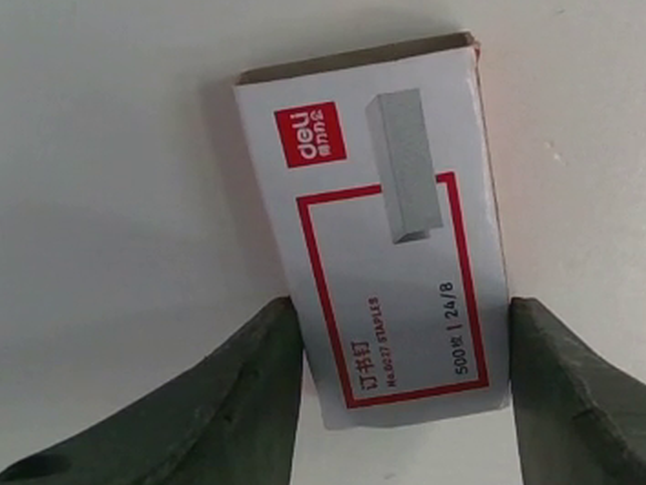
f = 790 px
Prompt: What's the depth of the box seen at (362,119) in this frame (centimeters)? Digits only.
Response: 12.5

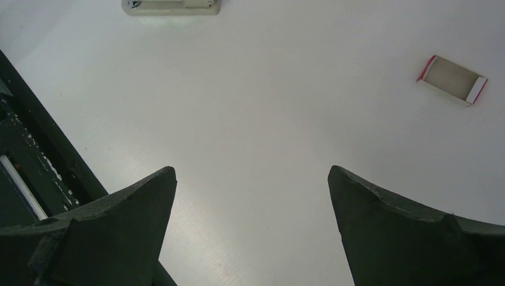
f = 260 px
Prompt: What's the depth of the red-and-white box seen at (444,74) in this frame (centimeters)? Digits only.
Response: 31.8

